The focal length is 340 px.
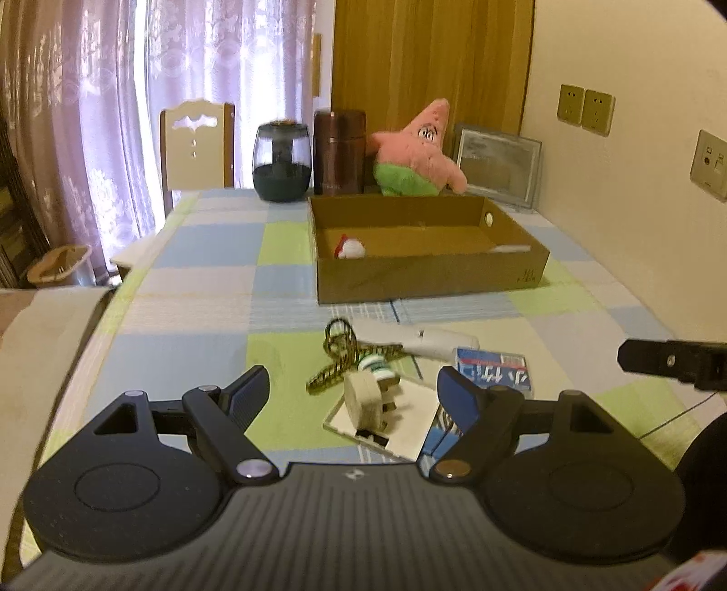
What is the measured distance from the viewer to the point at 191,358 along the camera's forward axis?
0.325m

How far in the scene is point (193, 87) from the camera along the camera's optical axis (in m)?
1.210

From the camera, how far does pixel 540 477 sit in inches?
2.05

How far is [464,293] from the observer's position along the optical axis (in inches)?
17.69

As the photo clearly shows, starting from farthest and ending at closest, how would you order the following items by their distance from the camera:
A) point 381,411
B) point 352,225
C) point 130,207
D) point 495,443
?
point 130,207, point 352,225, point 381,411, point 495,443

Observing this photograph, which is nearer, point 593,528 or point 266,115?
point 593,528

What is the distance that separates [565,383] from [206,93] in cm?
161.4

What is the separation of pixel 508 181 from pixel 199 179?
1.152 m

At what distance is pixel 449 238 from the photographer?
584mm

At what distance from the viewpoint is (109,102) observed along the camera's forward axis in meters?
1.113

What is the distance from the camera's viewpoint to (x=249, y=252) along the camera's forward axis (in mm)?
510

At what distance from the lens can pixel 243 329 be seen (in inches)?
14.54

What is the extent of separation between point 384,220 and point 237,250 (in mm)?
258

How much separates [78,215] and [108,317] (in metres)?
1.642

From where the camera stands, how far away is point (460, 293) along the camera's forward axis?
1.473 feet

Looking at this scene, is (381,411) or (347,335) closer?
(381,411)

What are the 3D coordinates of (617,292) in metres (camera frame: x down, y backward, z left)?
(0.006, -0.473, -0.471)

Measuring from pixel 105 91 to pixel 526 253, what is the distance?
1800 millimetres

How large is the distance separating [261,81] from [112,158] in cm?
82.7

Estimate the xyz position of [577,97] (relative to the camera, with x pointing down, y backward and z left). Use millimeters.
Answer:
(-414, -527, -482)

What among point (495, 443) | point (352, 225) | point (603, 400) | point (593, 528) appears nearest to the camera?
point (593, 528)

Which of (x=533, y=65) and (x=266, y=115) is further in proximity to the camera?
(x=266, y=115)

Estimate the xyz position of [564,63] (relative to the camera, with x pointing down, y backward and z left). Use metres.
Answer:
(-0.516, -0.533, -0.480)
